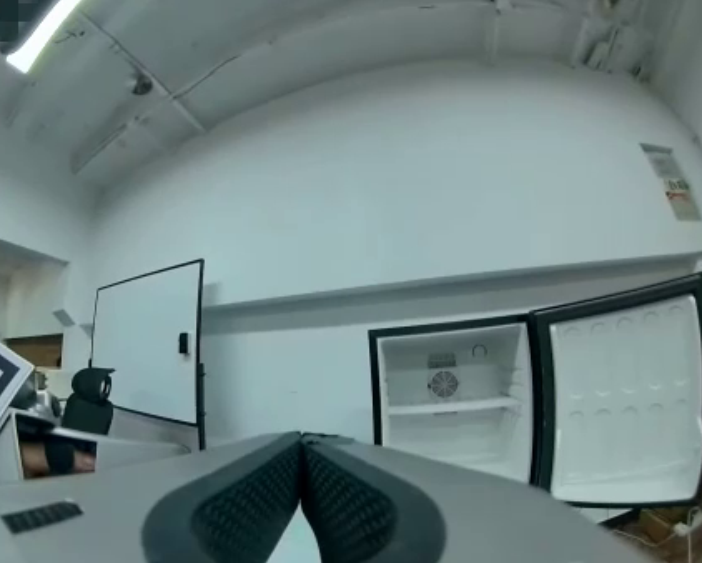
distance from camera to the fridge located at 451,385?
~0.76 meters.
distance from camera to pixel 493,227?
~1.19 meters.
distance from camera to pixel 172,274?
~1.27 meters.
